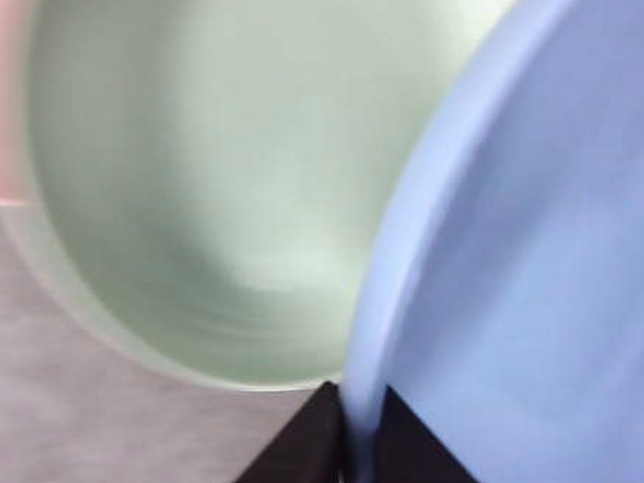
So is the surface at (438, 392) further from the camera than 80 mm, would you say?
Yes.

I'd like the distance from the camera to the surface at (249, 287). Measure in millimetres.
261 mm.

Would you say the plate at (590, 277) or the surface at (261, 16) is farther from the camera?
The surface at (261, 16).

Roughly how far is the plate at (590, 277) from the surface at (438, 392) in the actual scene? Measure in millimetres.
54 mm.

